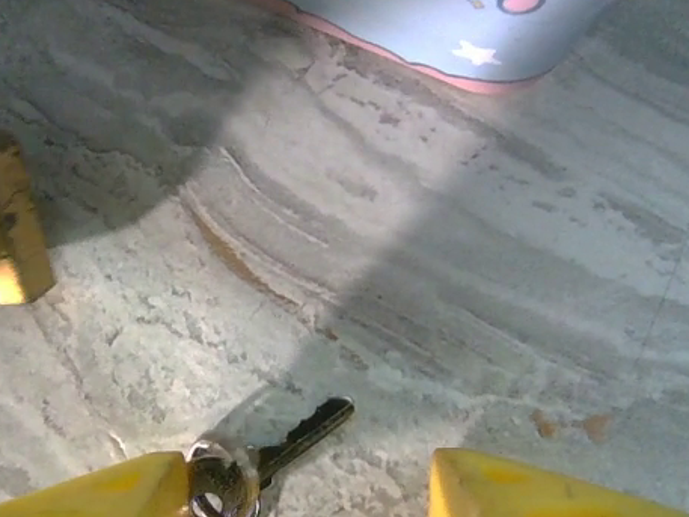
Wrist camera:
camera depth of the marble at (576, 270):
9.4 cm
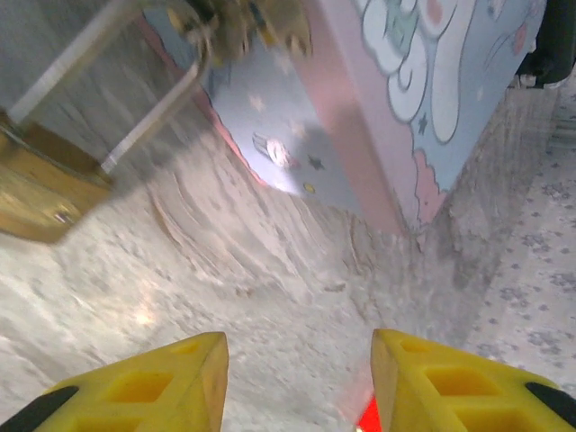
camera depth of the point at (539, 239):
67.8 cm
